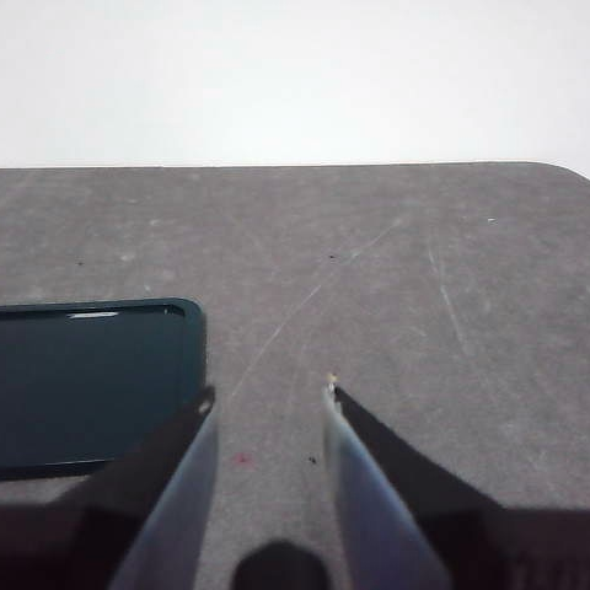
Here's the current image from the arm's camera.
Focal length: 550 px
- fingertips → the dark tray located at <27, 389>: 26.1 cm
